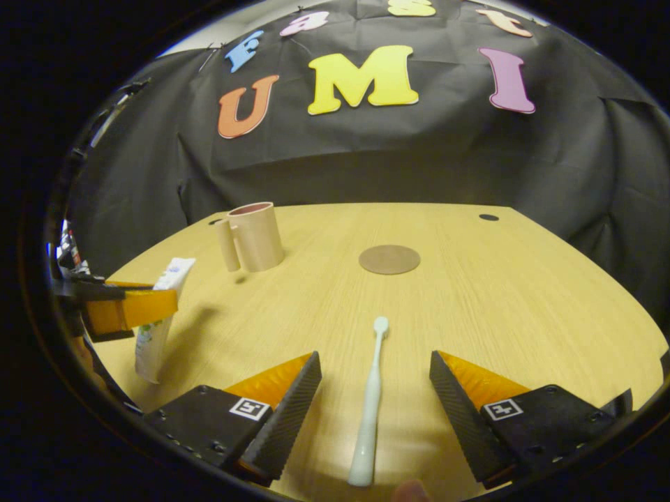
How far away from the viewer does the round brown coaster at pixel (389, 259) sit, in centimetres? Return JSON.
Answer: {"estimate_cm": 31.2}
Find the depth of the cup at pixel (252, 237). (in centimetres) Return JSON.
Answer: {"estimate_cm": 29.6}
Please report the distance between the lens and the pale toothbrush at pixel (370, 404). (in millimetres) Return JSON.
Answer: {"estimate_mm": 115}
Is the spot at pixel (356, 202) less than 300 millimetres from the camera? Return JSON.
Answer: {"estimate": false}
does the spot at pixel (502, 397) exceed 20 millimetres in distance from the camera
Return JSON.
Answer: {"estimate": true}
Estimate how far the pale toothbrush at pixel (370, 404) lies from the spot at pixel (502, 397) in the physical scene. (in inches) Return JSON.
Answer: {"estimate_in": 3.4}
